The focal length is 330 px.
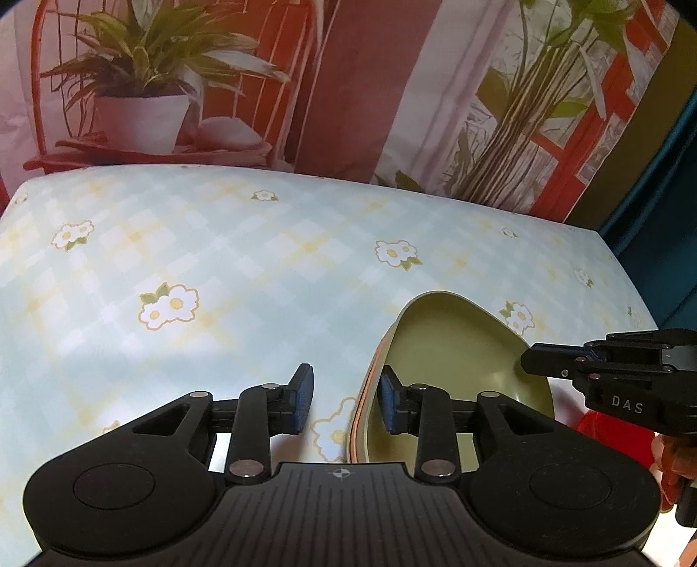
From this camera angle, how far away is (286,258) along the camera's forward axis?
261mm

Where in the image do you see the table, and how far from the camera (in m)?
(218, 261), 0.241 m

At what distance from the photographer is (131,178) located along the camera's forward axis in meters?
0.282

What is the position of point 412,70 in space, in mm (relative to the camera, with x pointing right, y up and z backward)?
(84, 267, -316)

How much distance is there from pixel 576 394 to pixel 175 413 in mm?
331

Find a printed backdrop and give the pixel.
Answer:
(349, 87)

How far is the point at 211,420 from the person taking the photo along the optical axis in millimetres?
89

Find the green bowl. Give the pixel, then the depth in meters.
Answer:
(452,348), 0.199 meters

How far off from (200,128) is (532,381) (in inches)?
17.34

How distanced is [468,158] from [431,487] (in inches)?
18.35

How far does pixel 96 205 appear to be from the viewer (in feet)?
0.804

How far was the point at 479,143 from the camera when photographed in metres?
0.397

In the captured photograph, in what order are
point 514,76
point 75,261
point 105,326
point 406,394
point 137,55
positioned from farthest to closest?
point 514,76 > point 137,55 > point 75,261 > point 105,326 > point 406,394

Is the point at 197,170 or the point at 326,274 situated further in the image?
the point at 197,170

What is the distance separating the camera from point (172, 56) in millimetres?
260

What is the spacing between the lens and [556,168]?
42.0cm

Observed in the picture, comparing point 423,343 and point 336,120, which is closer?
point 423,343

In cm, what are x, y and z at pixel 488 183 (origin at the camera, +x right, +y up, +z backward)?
(23.0, 17.5, -45.6)

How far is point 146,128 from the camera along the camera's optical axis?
1.065 ft

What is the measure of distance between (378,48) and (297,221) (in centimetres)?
22.8
